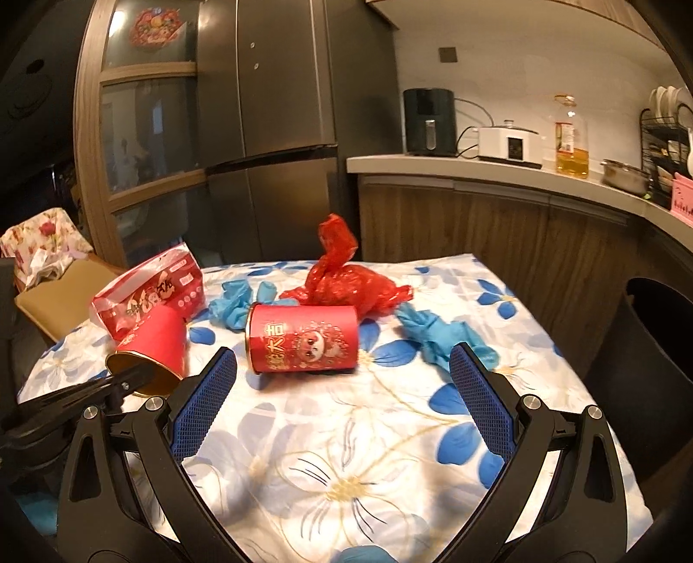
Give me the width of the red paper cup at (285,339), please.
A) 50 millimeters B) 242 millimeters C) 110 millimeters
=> A
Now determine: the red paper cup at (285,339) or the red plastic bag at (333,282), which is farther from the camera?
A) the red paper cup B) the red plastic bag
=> B
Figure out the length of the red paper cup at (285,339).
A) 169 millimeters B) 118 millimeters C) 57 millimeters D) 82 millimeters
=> D
